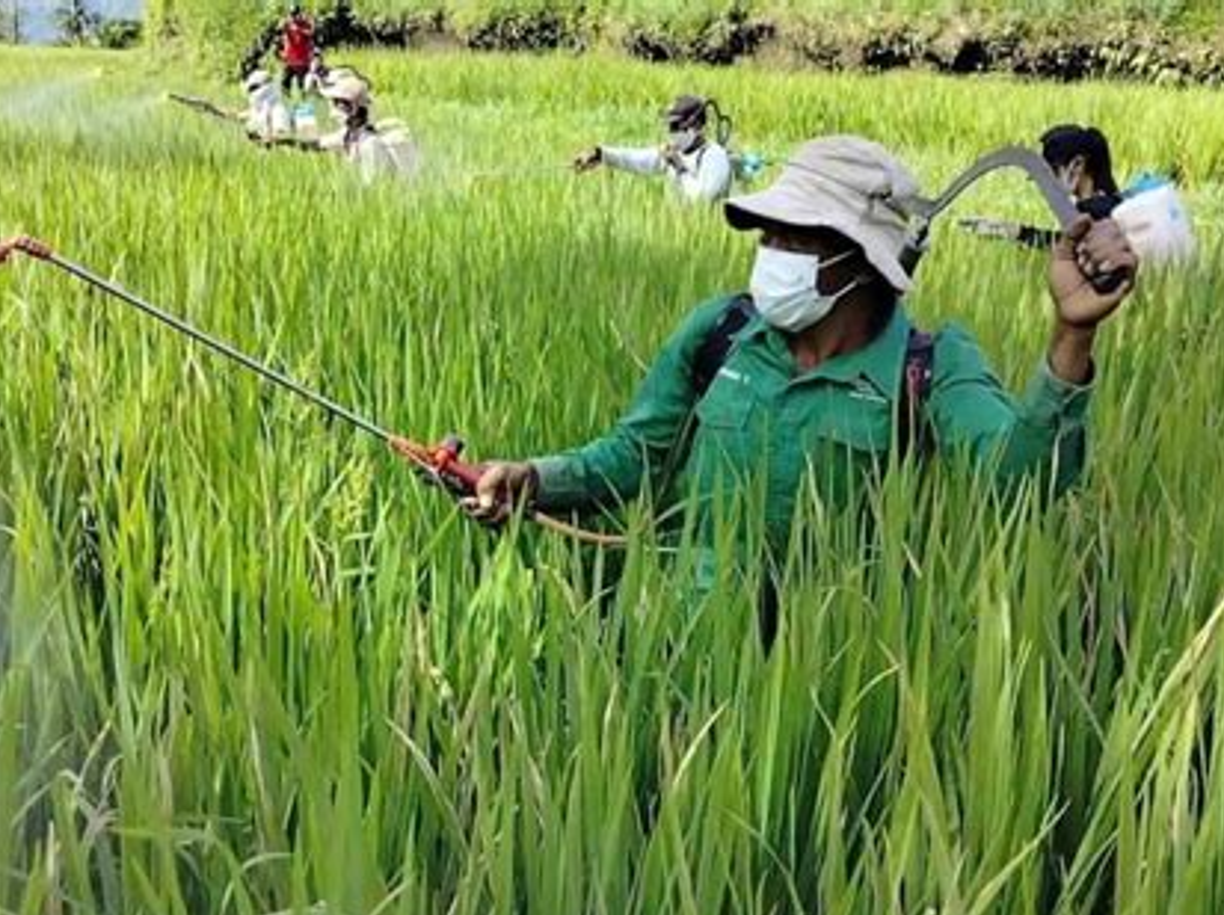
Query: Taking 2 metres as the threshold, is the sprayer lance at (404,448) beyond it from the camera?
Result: yes
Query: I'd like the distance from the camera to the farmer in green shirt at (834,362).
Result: 4.42 metres
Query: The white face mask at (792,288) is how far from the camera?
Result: 4.35 metres
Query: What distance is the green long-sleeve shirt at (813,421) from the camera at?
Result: 4.40 metres
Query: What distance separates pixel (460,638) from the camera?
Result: 3.84 metres
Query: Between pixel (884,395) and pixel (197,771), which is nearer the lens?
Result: pixel (197,771)
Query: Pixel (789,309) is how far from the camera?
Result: 4.37 metres
